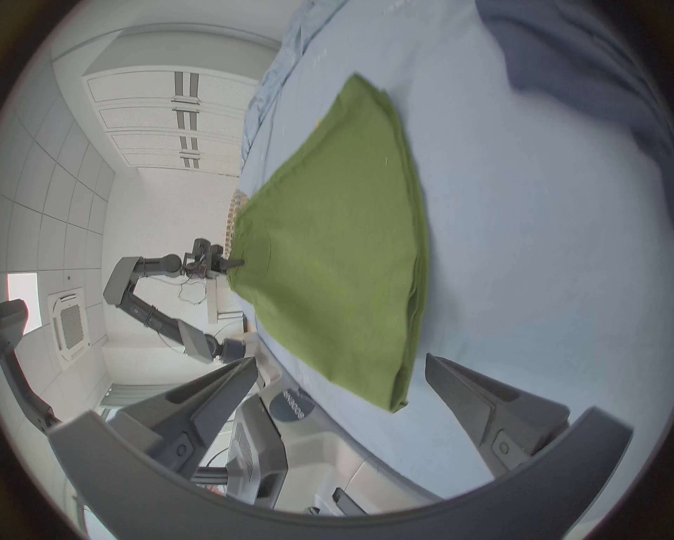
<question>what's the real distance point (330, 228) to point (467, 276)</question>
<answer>Roughly 13.4 centimeters.</answer>
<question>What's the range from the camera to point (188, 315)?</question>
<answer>It's roughly 283.8 centimeters from the lens.</answer>
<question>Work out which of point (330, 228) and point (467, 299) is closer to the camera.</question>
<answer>Should be point (467, 299).</answer>
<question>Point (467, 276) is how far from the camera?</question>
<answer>Roughly 9.4 centimeters from the viewpoint.</answer>
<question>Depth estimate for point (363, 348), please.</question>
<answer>14.1 centimeters from the camera.</answer>
